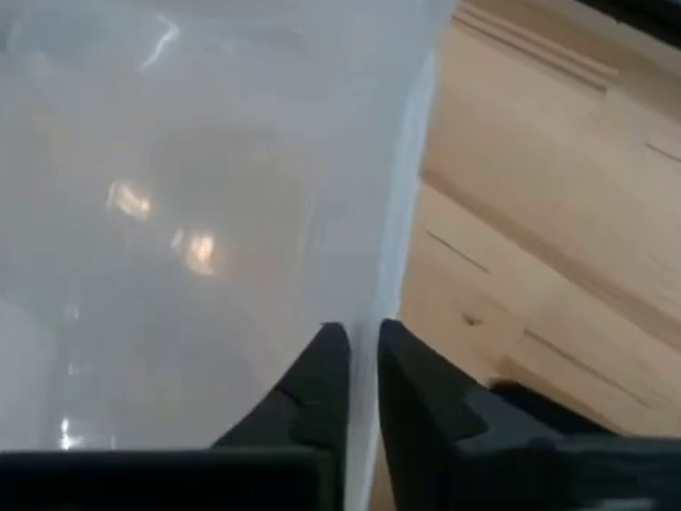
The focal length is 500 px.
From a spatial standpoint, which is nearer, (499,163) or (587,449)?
(587,449)

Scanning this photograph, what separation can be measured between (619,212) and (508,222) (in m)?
0.038

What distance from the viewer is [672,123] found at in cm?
18.3

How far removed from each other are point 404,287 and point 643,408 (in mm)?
89

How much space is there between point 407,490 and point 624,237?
0.144m

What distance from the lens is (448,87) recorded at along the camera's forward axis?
0.656 ft

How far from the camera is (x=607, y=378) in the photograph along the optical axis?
174 mm

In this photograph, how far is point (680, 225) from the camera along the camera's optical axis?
0.582ft

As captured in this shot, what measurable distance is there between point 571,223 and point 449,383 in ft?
0.431

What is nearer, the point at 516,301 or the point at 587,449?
the point at 587,449

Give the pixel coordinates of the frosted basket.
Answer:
(118, 211)

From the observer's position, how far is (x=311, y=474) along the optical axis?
0.108 feet

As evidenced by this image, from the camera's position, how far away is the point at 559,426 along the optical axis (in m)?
0.173

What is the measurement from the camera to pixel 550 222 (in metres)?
0.185

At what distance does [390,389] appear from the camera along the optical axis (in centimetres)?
8.3

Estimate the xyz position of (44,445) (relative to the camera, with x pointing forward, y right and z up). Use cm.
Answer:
(20.1, -12.5, -8.0)

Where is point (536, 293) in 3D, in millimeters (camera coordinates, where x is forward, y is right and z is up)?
(182, 70, -14)

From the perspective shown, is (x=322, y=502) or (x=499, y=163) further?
(x=499, y=163)
